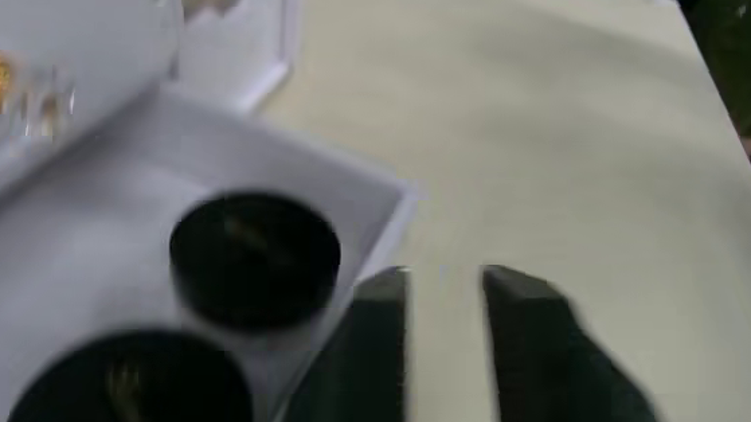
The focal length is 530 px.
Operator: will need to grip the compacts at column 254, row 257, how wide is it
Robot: 4.8 cm
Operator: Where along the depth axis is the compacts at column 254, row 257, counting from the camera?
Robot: 16.0 cm
